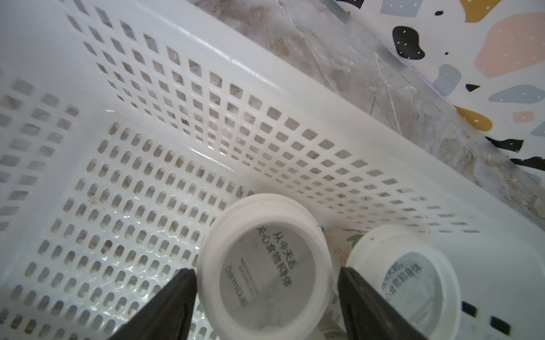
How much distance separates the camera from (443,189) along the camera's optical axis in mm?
96

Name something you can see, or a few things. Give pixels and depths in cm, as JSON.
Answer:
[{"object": "basket", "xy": [265, 79], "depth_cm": 8.3}]

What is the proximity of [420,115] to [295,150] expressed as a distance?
0.669 ft

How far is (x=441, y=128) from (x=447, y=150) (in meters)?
0.03

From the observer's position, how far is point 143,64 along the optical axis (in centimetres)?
10.4

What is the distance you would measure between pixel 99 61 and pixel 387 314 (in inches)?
7.27

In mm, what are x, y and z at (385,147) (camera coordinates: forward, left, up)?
(90, -56, 10)

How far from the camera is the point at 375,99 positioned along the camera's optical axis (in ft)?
0.71

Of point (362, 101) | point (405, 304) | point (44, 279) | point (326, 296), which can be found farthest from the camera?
point (362, 101)

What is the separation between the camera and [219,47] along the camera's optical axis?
79mm

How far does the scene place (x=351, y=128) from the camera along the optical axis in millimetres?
88

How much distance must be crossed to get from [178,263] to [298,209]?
12.0 cm

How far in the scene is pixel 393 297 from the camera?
121mm

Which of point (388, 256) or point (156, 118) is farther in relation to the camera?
point (156, 118)

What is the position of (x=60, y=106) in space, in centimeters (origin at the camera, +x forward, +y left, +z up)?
(12.9, 14.0, 4.0)

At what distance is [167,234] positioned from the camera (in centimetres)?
15.8

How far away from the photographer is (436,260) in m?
0.11

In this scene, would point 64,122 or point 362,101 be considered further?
point 362,101
